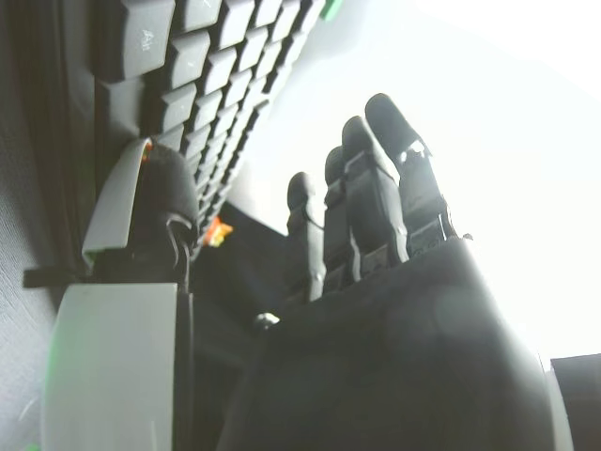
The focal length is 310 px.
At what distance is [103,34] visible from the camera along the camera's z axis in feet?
0.215

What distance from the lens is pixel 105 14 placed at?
0.062 m
